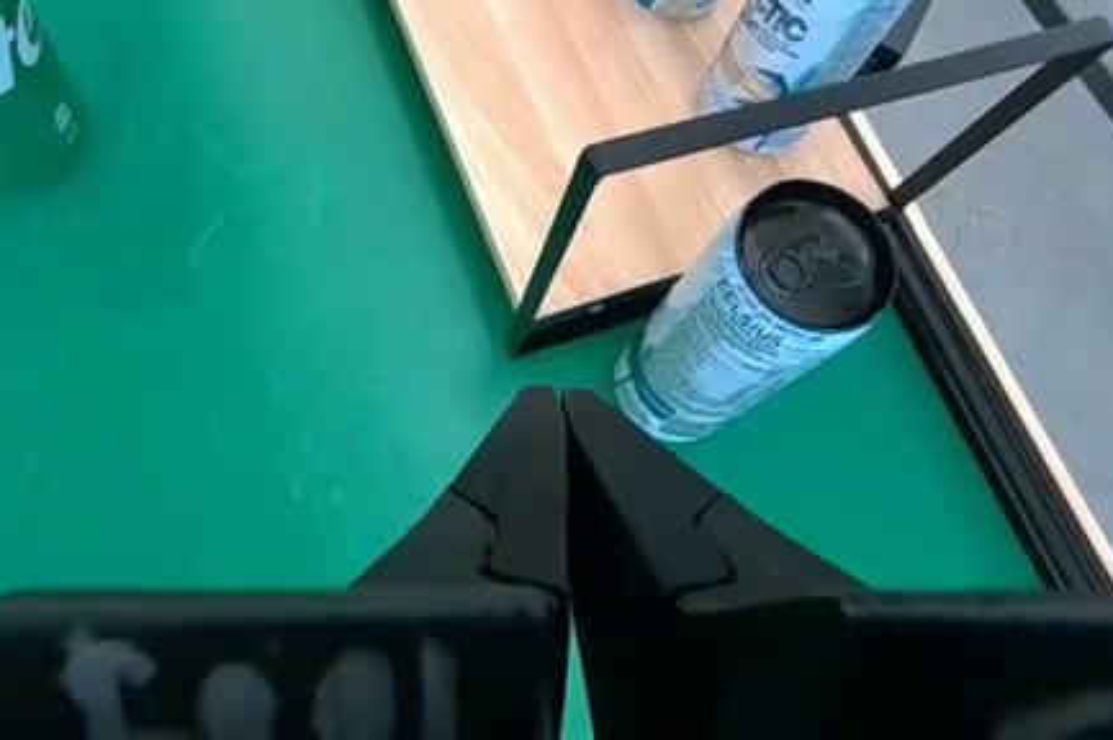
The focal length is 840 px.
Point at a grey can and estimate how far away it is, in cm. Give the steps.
Pixel: (782, 294)
Endpoints: (698, 263), (806, 370)
Span in pixels = sqrt((806 - 698)^2 + (370 - 263)^2) = 152 px
Physical span: about 5.1 cm
Distance from the camera = focal length * physical span / span in pixels = 840 * 5.1 / 152 = 28.2 cm
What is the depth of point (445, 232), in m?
0.432
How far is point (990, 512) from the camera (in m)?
0.405
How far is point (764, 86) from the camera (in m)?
0.364
